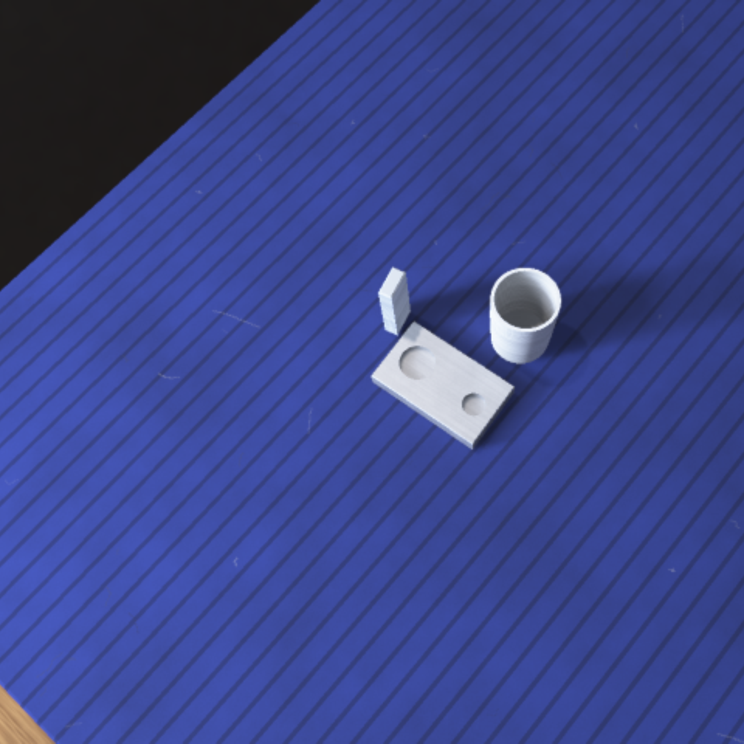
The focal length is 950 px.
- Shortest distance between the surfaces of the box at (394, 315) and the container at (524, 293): 4.7 centimetres
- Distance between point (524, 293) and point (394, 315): 7.4 centimetres
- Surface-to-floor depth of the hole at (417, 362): 0.4 centimetres
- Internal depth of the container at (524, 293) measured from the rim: 4.8 centimetres
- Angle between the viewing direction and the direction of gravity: 21 degrees
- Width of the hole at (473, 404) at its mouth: 1.3 centimetres
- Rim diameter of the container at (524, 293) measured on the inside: 3.4 centimetres
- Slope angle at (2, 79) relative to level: 90 degrees
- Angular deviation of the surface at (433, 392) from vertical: 90 degrees
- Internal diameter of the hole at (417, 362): 2.0 centimetres
